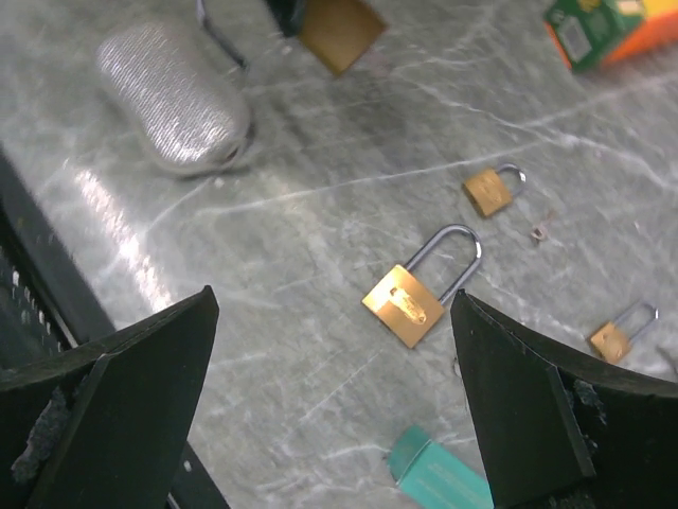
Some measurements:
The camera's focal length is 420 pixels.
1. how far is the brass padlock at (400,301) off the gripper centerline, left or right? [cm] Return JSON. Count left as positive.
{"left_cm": -5}
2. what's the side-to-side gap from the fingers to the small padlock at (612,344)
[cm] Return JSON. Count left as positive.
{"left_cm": -23}
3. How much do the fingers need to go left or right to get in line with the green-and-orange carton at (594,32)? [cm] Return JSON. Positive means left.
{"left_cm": -23}
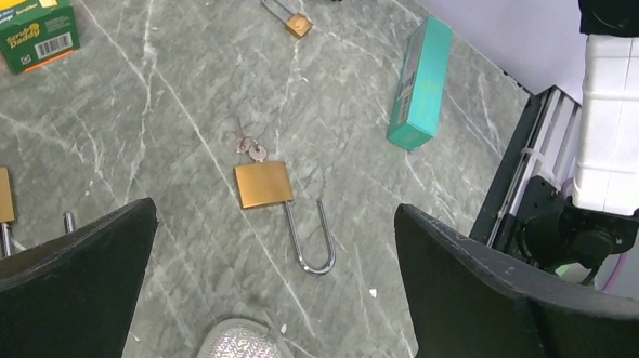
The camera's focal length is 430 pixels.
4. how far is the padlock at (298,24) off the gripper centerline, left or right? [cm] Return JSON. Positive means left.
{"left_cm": -1}
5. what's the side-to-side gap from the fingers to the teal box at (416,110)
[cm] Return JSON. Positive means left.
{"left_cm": -15}
